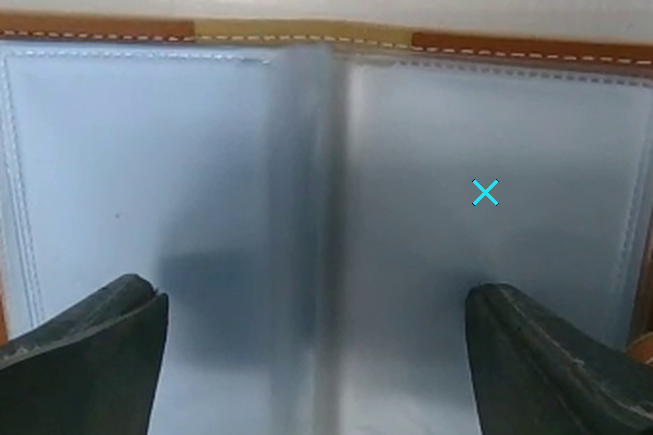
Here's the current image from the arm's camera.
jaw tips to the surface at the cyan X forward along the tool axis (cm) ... 1.3
